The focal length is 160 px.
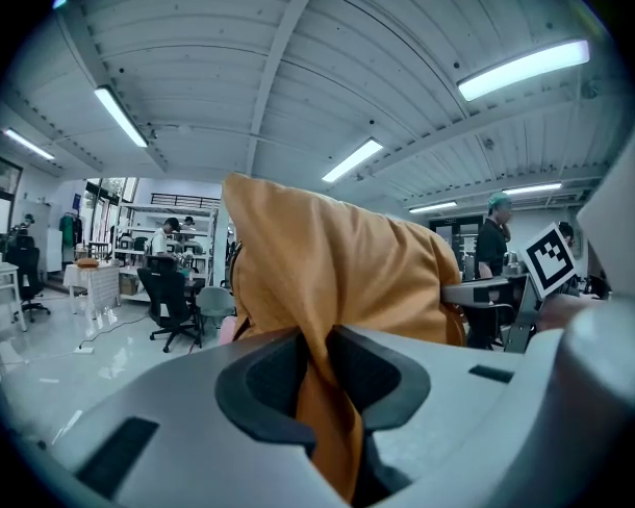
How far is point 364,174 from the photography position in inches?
98.51

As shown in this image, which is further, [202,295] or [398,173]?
[398,173]

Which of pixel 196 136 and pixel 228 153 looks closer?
pixel 196 136

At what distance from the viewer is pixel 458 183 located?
8.233 ft

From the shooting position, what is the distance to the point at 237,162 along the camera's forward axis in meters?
2.63

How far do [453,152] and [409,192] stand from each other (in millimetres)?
1739

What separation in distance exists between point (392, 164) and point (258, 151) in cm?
223.7

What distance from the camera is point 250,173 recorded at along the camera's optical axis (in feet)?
9.05

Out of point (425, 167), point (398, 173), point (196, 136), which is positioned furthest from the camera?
point (398, 173)

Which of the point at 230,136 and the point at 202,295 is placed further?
the point at 230,136

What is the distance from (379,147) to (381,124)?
45.0 cm

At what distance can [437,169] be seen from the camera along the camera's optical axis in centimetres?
224.0

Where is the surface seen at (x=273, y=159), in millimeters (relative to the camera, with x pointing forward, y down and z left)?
(2579, -1735, 819)

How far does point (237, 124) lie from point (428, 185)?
12.524 feet

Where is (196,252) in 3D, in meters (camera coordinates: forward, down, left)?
(2.505, -0.024, 2.250)

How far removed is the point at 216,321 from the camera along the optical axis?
2189mm

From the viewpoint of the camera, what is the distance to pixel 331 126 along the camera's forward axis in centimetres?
171.6

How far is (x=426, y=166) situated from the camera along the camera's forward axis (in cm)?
225.1

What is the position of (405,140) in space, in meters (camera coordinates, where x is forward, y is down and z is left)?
(1.752, -1.620, -1.243)

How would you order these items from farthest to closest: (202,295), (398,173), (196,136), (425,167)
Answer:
(398,173)
(425,167)
(196,136)
(202,295)

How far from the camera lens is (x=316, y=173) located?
3.05 metres

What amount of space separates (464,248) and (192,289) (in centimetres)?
683.1

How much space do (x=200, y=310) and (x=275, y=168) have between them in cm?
281.2
